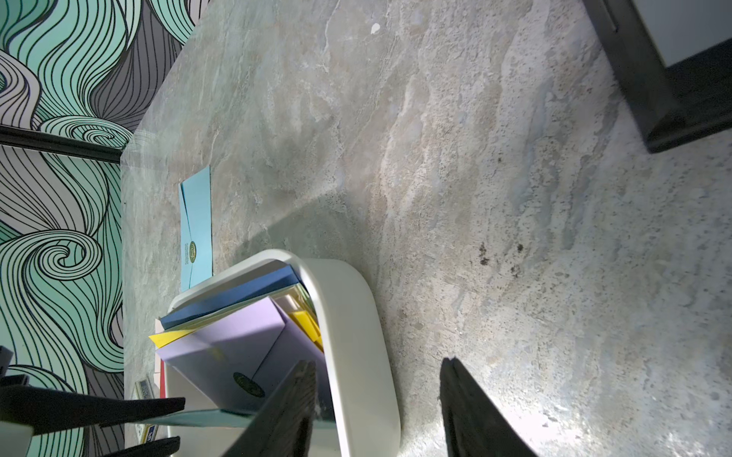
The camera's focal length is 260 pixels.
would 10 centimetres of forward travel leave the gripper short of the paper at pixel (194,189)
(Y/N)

Y

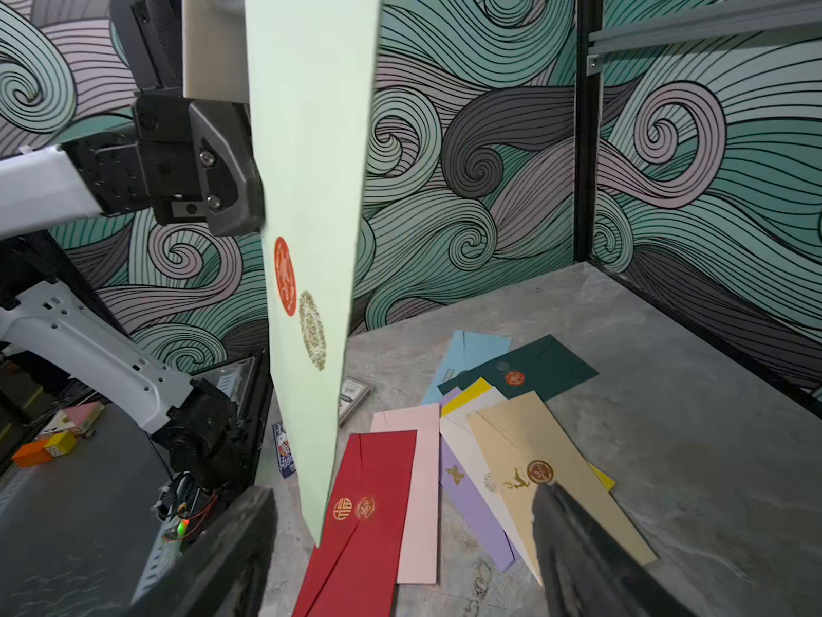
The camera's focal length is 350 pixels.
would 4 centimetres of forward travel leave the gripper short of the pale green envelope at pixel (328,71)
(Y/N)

N

